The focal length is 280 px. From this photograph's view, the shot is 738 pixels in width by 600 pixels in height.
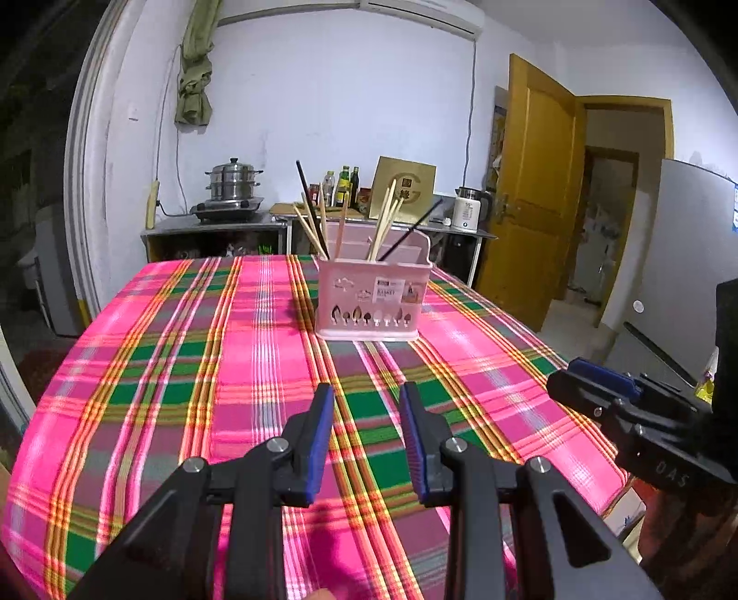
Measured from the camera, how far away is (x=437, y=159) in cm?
160.9

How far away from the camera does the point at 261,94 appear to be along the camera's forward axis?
120.4 centimetres

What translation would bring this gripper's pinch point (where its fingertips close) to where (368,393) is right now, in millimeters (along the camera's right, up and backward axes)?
(4, -47, -164)

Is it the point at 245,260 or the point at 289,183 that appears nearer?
the point at 245,260

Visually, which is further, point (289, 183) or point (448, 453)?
point (289, 183)

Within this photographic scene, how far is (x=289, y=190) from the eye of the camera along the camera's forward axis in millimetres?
1534

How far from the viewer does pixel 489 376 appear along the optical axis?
1.112 feet

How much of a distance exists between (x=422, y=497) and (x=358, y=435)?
0.618 feet

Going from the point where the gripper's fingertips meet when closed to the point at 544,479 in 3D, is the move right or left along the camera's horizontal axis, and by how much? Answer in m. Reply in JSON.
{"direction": "right", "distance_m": 0.050}

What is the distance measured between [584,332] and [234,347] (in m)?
2.982

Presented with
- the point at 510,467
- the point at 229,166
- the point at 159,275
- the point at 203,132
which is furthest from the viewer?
the point at 203,132

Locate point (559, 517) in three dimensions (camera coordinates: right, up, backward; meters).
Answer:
(0.051, -0.053, -0.047)

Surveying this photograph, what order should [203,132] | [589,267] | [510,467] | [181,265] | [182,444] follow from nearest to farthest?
[510,467], [182,444], [181,265], [203,132], [589,267]

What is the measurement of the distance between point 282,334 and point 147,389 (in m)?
0.195

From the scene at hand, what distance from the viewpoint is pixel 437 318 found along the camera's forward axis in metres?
0.473

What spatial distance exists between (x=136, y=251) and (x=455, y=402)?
1.401 metres

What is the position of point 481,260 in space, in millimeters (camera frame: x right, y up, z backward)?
(712, 350, -1614)

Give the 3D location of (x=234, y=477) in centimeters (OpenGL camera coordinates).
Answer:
(-3.7, -4.5, -6.5)

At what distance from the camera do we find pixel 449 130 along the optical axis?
151.6 centimetres

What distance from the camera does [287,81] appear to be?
1.198 meters

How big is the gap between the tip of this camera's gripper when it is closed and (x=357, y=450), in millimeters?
126

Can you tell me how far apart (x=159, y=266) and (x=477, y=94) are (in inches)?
81.99

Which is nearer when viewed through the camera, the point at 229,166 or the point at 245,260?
the point at 245,260

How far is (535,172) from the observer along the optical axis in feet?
4.514

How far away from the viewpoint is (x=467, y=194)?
52.23 inches

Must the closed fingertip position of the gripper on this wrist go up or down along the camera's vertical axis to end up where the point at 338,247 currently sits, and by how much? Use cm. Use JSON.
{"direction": "up", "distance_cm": 11.6}

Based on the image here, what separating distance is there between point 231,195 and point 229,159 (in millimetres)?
407
